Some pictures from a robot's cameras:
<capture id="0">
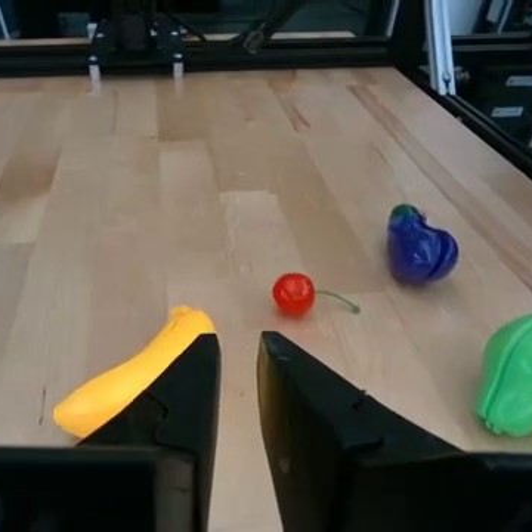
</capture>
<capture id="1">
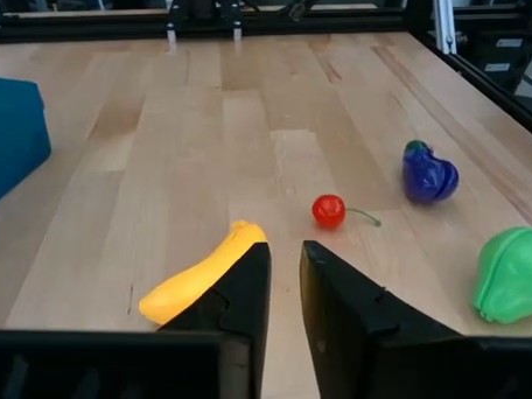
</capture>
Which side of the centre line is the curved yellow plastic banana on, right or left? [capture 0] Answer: left
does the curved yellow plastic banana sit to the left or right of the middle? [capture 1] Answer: left
